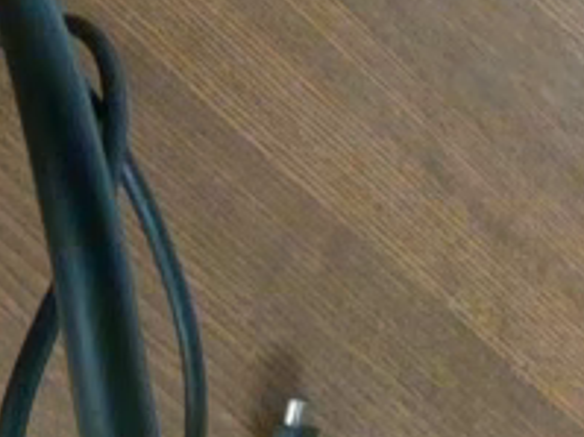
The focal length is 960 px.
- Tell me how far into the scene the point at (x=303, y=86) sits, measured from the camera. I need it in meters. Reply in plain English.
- Relative to the camera, the point at (x=303, y=86) sits at a depth of 0.365 m.
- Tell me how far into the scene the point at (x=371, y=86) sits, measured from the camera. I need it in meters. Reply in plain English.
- Relative to the camera, the point at (x=371, y=86) sits at a depth of 0.373 m.
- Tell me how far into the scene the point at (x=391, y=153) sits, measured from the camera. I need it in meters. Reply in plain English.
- Relative to the camera, the point at (x=391, y=153) sits at a depth of 0.372 m.
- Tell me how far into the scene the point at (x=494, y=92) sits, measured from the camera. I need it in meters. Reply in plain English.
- Relative to the camera, the point at (x=494, y=92) sits at a depth of 0.388 m.
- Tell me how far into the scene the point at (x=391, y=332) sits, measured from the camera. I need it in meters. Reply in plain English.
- Relative to the camera, the point at (x=391, y=332) sits at a depth of 0.361 m.
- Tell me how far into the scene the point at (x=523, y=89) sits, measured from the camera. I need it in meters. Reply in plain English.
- Relative to the camera, the point at (x=523, y=89) sits at a depth of 0.391 m.
